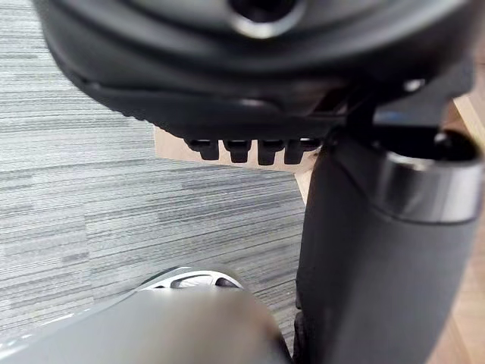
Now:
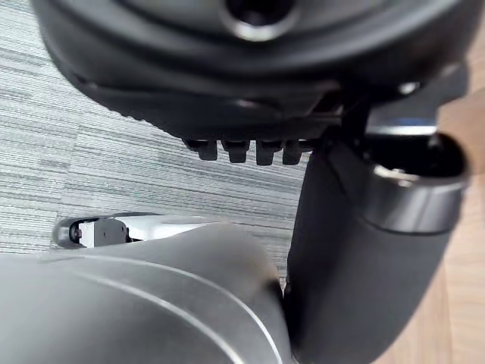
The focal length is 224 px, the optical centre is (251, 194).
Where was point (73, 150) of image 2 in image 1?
[87, 239]
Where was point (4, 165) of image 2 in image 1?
[34, 274]
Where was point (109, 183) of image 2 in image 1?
[126, 255]
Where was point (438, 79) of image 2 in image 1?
on the gripper
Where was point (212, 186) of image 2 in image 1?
[211, 226]
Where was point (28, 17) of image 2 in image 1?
[0, 136]
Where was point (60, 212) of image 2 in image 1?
[95, 296]
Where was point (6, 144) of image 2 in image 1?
[27, 255]
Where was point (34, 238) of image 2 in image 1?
hidden
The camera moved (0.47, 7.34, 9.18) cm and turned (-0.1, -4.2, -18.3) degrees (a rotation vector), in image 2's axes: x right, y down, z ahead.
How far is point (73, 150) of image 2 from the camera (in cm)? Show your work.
Same point in image 1: (87, 239)
Lens distortion: small
With the camera's turn undone = (87, 239) rotated by (0.1, 4.2, 18.3) degrees = (105, 188)
Shift in y = 188 - 150 = 38 px
Pixels from centre = 188 - 194 = -6 px
Depth = (focal length * move down - pixels from centre * move ahead) / shift = (224 * 7.34 - (-6) * 9.18) / 38 = (1644.16 - (-55.08)) / 38 = 1699.24 / 38 = 44.7 cm
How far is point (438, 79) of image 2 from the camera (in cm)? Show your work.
Same point in image 1: it moves with the camera, so can't triangulate
Estimated depth: about 4.2 cm
